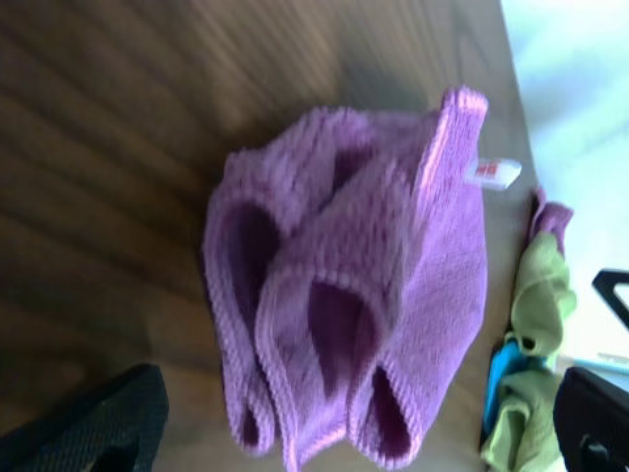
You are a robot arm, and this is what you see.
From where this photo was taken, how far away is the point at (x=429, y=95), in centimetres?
~24.7 cm
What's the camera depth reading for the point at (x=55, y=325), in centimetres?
~9.4 cm
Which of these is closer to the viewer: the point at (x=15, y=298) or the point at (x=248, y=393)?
the point at (x=15, y=298)
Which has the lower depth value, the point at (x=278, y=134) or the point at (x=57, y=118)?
the point at (x=57, y=118)
